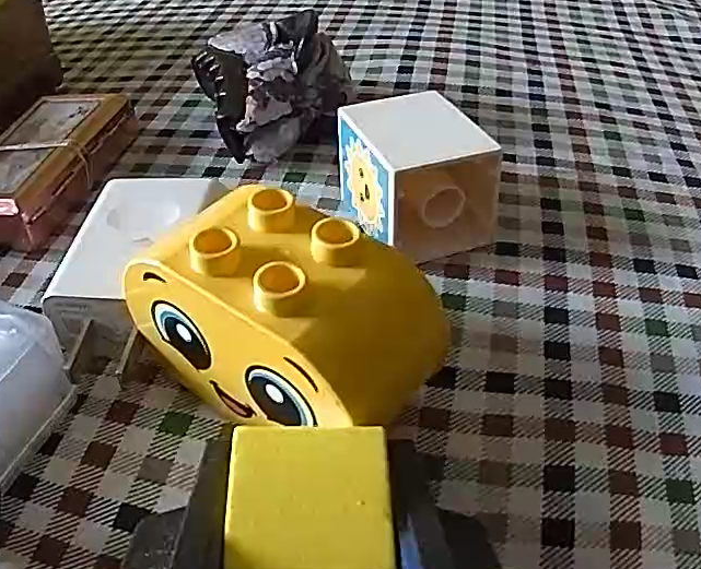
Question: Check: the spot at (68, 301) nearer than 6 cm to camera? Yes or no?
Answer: no

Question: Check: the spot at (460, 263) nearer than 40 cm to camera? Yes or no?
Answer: yes

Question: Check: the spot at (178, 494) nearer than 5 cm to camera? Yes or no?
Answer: no

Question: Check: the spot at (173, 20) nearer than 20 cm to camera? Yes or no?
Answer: no

